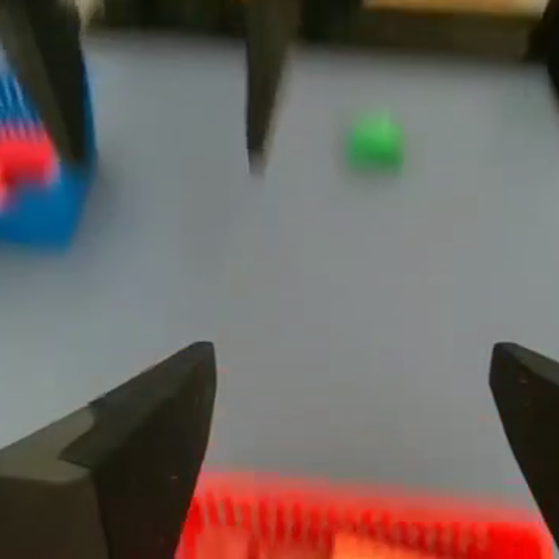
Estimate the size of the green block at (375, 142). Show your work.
Real span ≈ 4.1 cm
Opposite edges: (375, 112), (375, 168)
Apparent span = 168 − 112 = 56 px
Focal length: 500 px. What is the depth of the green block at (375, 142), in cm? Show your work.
Depth = focal length × real span / apparent span = 500 × 4.1 / 56 = 36.6 cm
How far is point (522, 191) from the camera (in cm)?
36.1
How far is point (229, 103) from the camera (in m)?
0.393
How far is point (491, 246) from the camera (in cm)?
33.4
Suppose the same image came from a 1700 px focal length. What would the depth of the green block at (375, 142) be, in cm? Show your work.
Depth = focal length × real span / apparent span = 1700 × 4.1 / 56 = 124.5 cm
